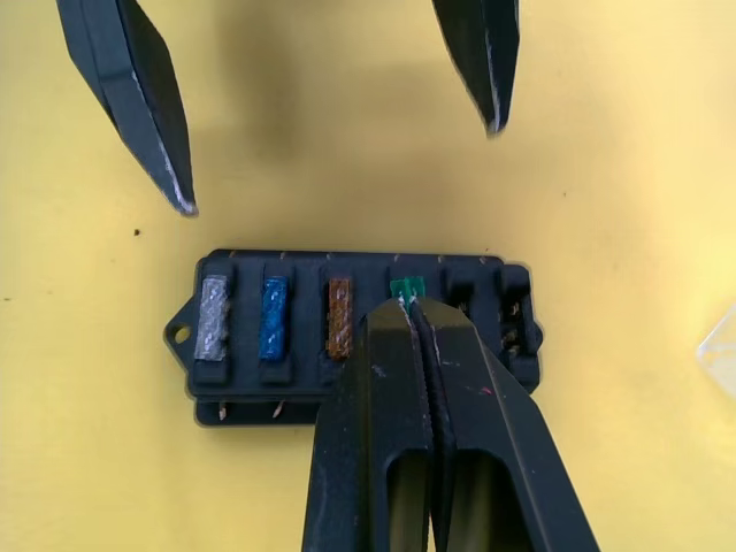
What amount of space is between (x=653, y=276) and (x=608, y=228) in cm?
2.2

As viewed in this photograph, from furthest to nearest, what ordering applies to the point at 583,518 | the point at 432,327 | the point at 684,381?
the point at 684,381 > the point at 432,327 > the point at 583,518

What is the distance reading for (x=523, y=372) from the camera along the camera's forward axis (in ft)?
0.394

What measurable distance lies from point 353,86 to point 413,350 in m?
0.119

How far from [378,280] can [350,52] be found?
0.093 m

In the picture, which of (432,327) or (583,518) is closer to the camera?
(583,518)

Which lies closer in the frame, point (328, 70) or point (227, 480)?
point (227, 480)

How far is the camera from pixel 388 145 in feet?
0.511

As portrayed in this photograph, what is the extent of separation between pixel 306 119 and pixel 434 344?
0.110m

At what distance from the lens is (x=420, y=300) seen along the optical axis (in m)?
0.102

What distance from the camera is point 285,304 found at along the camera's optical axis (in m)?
0.115

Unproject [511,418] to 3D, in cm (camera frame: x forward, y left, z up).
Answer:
(6.3, -2.0, -1.9)

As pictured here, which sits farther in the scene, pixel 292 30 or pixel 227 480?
pixel 292 30

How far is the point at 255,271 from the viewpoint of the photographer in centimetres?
11.8

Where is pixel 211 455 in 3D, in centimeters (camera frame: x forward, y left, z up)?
(12.6, 4.4, -4.9)

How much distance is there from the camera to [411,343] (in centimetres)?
7.4

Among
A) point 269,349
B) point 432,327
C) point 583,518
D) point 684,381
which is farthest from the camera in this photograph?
point 684,381

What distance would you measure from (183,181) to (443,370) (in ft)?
0.257

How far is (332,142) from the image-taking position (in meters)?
0.155

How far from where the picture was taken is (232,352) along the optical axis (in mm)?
112

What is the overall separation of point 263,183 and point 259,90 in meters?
0.036

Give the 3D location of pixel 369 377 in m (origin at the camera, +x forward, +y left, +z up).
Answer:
(0.067, 0.000, -0.015)

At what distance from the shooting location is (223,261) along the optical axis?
118 millimetres
